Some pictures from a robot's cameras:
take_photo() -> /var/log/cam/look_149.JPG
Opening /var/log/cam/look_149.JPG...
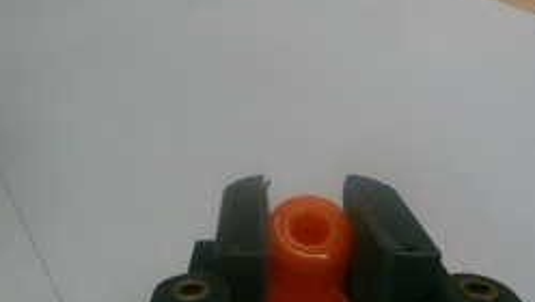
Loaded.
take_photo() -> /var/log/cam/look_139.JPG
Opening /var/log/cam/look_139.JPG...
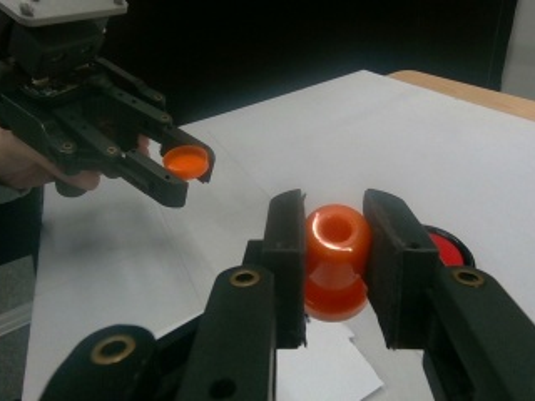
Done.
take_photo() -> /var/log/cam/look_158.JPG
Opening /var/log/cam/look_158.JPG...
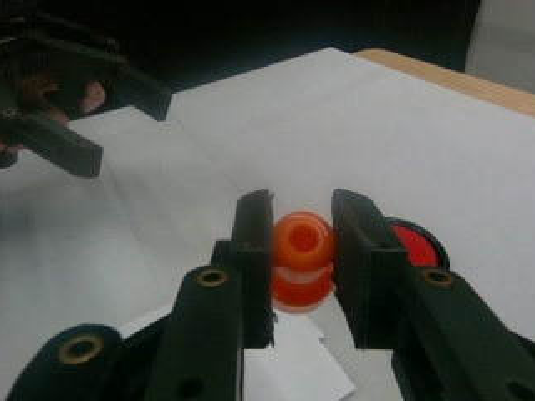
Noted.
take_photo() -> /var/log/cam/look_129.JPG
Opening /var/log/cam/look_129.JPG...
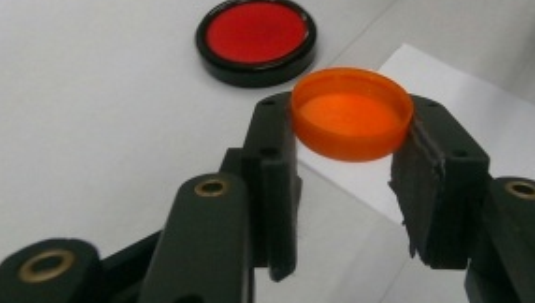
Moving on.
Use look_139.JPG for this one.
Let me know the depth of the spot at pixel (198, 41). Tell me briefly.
Depth: 66.0cm.

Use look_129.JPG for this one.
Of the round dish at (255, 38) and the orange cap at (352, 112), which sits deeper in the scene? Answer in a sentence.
The round dish is deeper.

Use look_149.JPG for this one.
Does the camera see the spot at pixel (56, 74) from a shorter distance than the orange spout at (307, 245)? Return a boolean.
False

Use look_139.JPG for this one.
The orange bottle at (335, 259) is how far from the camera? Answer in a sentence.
It's 8.7cm away.

